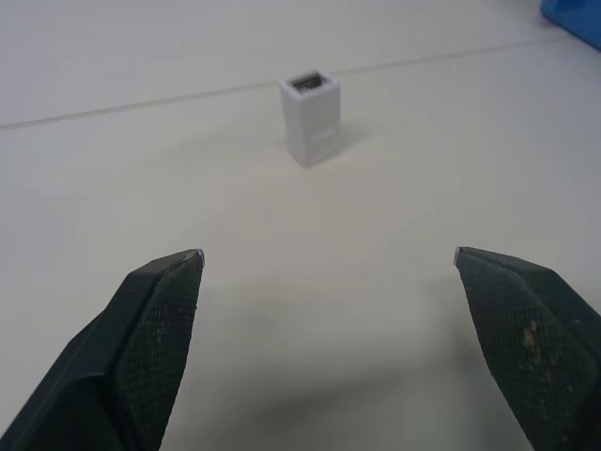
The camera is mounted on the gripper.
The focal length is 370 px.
Give me the width of the white coupler at (311, 115), please. [inches] 1 inch.
